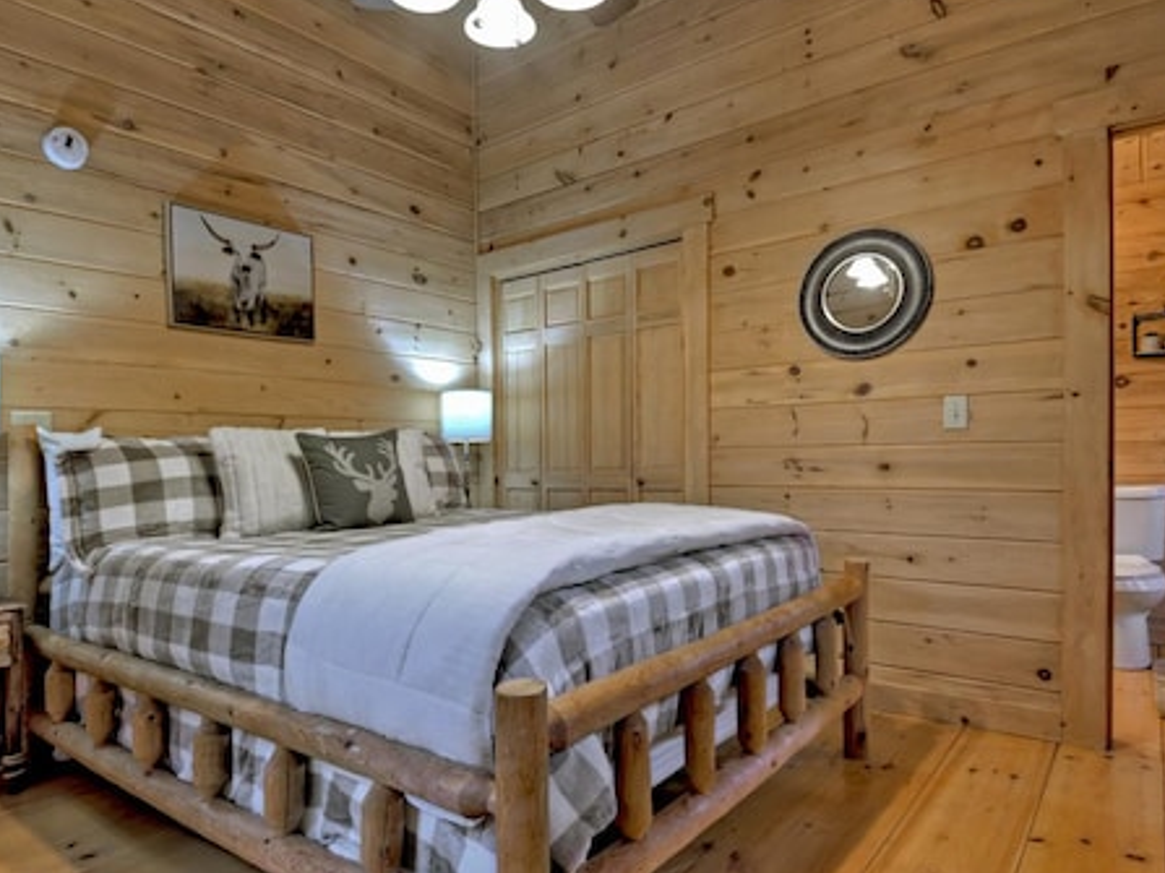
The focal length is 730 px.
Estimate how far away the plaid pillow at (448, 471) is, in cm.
323.7
